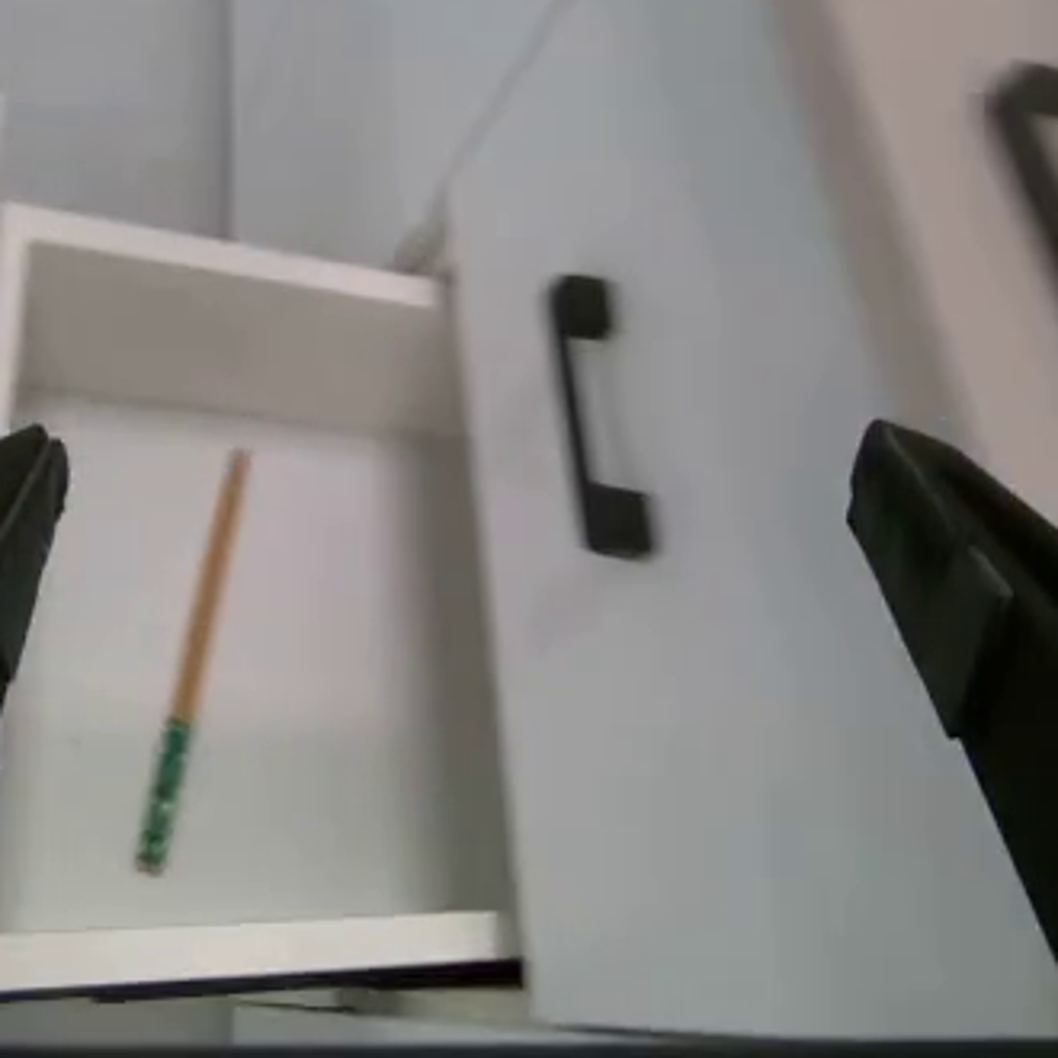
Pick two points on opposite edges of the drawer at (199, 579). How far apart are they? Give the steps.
Real span ~ 31.7 cm
Edges: (172, 235), (231, 980)
Apparent span = sqrt((231 - 172)**2 + (980 - 235)**2) = 747 px
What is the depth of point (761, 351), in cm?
28.6
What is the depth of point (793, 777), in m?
0.260
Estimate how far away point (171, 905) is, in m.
0.490
